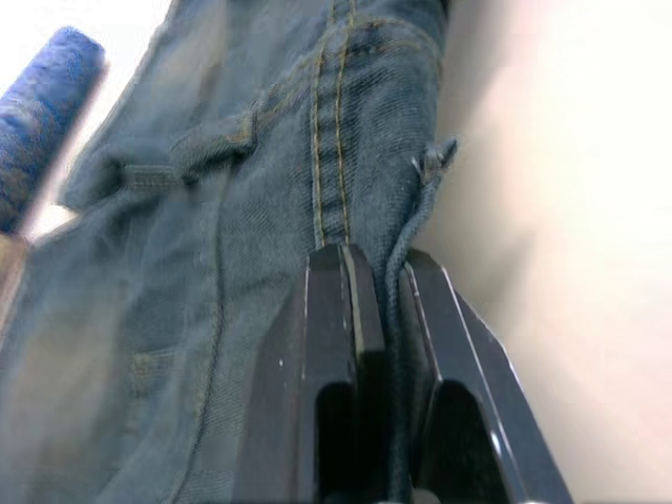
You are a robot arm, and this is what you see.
**Question:** I need to know: is the surface at (411, 260) nearer the camera than the surface at (202, 205) is?
a. No
b. Yes
**Answer:** b.

**Question:** Distance of the surface at (370, 228) relative to the surface at (20, 320)?
a. 559 mm
b. 277 mm
**Answer:** b.

**Question:** Would you say the denim shorts @ (189, 316) sits under 200 mm away from the camera?
a. No
b. Yes
**Answer:** b.

**Question:** hey which is further back, the surface at (294, 82) or the surface at (20, 320)
a. the surface at (294, 82)
b. the surface at (20, 320)
**Answer:** b.

**Question:** Which one is farther, camera-wise: the surface at (370, 228) or the surface at (321, 336)?
a. the surface at (370, 228)
b. the surface at (321, 336)
**Answer:** a.

**Question:** What's the z-distance of the surface at (391, 289) from the camera?
a. 39 mm
b. 74 mm
c. 21 mm
d. 138 mm
**Answer:** b.

**Question:** Estimate the real-world distance between the surface at (294, 82) and the denim shorts @ (189, 316).
a. 252 mm
b. 87 mm
c. 148 mm
**Answer:** b.

